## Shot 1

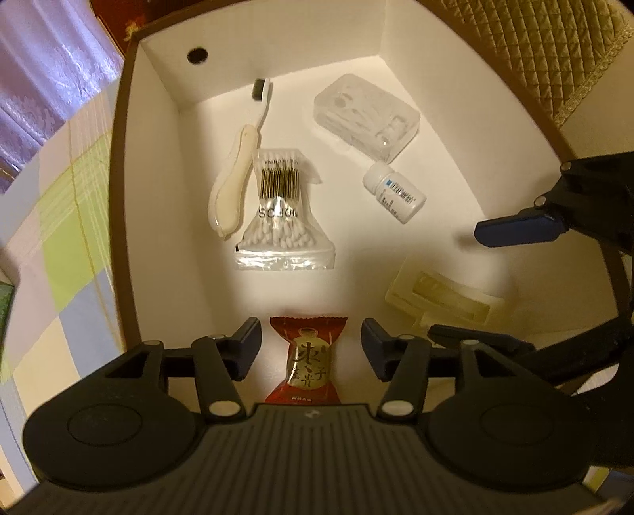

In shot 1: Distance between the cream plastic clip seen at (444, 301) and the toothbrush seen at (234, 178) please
18.4 cm
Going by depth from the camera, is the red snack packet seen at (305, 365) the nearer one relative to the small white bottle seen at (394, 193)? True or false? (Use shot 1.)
True.
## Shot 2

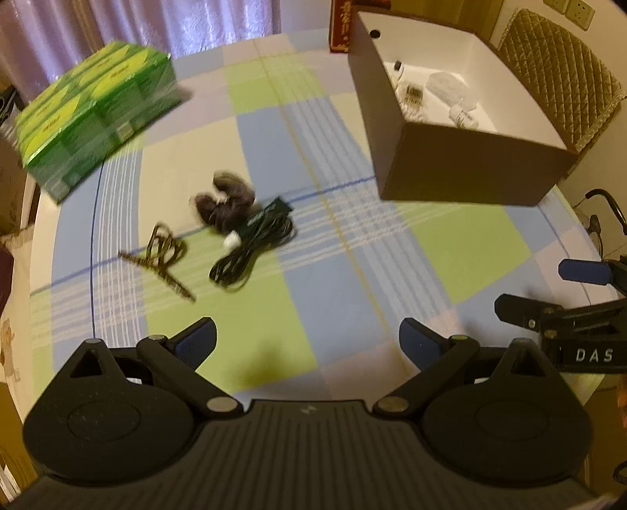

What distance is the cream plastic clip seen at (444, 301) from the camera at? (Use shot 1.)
Approximately 18.2 cm.
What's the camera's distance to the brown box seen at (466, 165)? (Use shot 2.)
Its depth is about 25.8 cm.
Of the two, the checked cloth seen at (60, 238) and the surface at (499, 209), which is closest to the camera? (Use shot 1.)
The closer one is the surface at (499, 209).
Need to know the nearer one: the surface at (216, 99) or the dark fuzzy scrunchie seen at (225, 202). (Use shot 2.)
The closer one is the dark fuzzy scrunchie seen at (225, 202).
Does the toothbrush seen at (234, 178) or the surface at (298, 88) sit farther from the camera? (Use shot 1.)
That's the surface at (298, 88).
